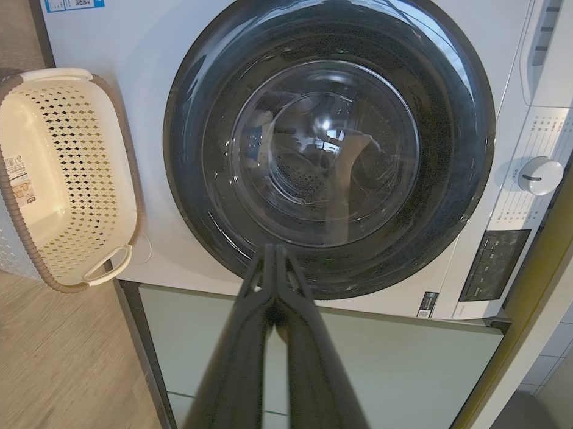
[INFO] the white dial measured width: 0.06 meters
